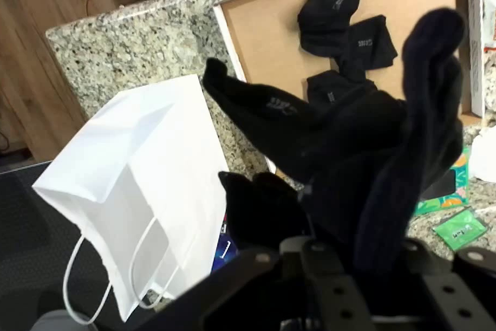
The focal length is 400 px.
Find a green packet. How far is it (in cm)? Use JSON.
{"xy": [461, 229], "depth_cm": 75.1}
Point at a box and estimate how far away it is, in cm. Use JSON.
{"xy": [259, 27], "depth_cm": 66.6}
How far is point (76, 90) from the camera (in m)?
0.716
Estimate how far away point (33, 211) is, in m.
1.833
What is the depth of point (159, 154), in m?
0.472
